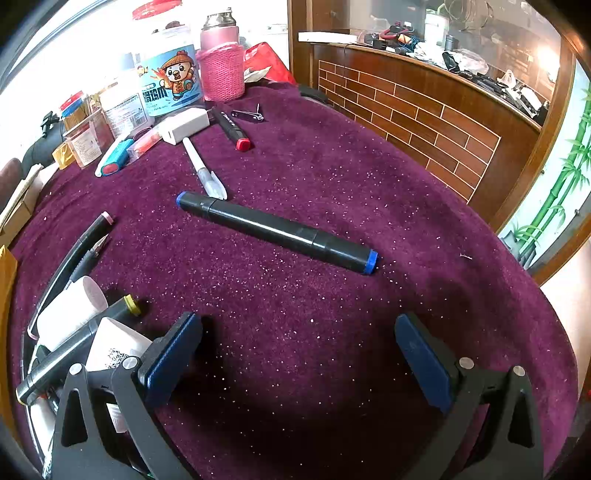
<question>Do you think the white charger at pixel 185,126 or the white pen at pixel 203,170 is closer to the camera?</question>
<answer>The white pen</answer>
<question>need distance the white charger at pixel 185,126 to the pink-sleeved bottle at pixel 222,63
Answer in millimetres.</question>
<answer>Around 146 mm</answer>
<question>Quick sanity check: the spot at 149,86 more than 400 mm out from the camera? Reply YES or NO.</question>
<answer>NO</answer>
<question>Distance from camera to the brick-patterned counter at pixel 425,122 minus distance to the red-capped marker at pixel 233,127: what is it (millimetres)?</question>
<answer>Around 363 mm</answer>
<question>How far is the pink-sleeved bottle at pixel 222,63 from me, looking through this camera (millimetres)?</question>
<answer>Around 256 mm</answer>
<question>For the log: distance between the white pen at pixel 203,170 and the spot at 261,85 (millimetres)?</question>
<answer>Around 257 mm</answer>
